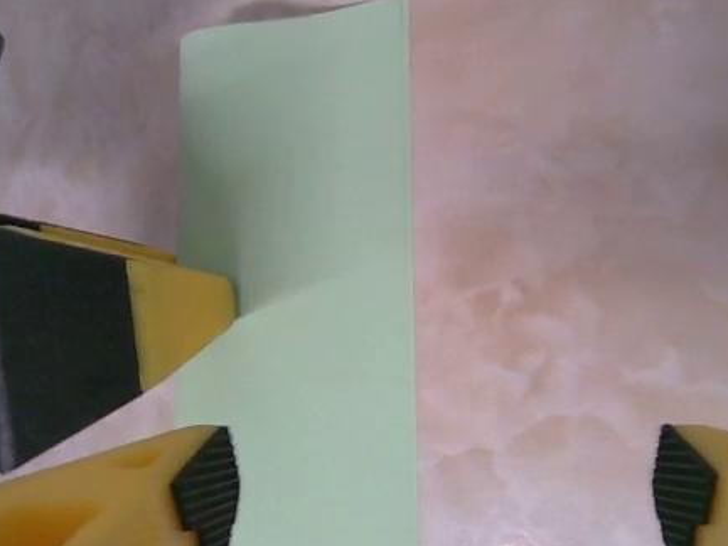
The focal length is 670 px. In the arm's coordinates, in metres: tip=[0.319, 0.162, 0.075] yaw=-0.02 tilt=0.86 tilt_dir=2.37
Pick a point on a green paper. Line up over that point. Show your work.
Green paper: at (295, 107)
Going straight down, the gripper lands at: (640, 392)
Offset right in the image ≈ -0.116 m
Offset up in the image ≈ 0.081 m
Image right, in the arm's axes = (cos(yaw), sin(yaw)) = (cos(-0.02), sin(-0.02)) = (1.000, -0.020)
Image up, in the arm's axes = (-sin(yaw), cos(yaw)) = (0.020, 1.000)
Move = offset right · image right + offset up · image up = -0.116 · (1.000, -0.020) + 0.081 · (0.020, 1.000) = (-0.114, 0.083) m
Goal = tip + move = (0.319, 0.162) + (-0.114, 0.083) = (0.205, 0.245) m
Distance to move = √((-0.114)² + 0.083²) = 0.141 m
Lined up before moving (within 0.02 m)? 0.141 ≥ 0.02, so no
